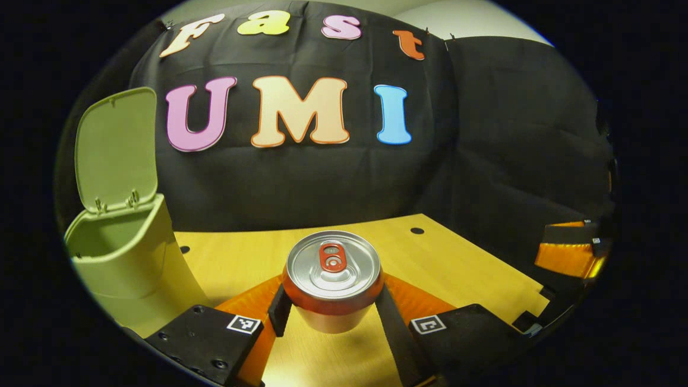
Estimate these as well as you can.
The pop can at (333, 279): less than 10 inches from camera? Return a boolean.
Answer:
true
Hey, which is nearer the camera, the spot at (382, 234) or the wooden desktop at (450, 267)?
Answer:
the wooden desktop at (450, 267)
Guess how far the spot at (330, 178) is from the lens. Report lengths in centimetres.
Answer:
68 centimetres
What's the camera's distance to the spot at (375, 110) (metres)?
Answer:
0.65 metres
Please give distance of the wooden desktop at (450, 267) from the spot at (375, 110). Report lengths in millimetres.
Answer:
656 millimetres
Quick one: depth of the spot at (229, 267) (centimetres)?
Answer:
39 centimetres
